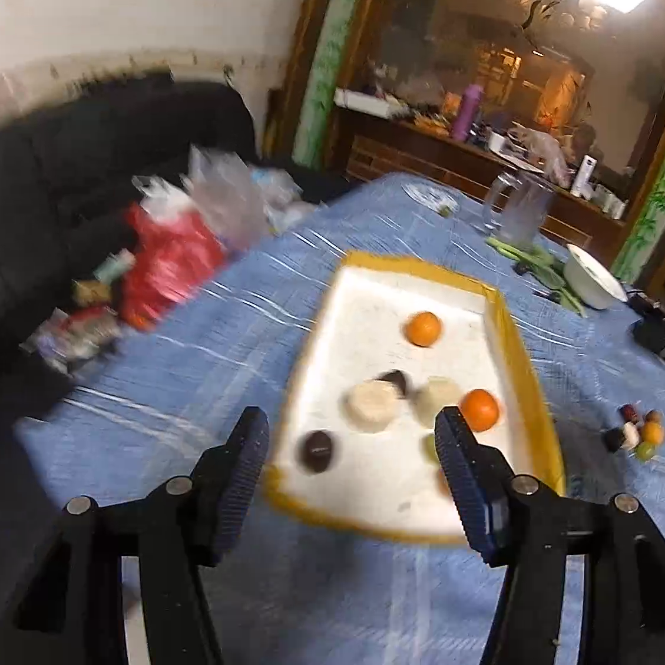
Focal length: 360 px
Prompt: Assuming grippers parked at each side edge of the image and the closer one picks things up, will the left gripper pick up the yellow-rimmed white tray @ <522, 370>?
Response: no

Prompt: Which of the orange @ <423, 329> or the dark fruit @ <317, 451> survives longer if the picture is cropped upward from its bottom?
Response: the orange

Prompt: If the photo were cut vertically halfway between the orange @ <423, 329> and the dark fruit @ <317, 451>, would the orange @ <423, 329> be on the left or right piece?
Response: right

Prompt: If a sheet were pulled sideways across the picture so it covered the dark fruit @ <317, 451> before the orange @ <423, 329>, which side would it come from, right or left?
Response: left

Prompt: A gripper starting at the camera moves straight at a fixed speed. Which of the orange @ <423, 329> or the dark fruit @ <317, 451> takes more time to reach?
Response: the orange

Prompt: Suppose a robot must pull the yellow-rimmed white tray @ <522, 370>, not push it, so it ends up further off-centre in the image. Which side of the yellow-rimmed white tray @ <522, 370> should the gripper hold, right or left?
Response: right

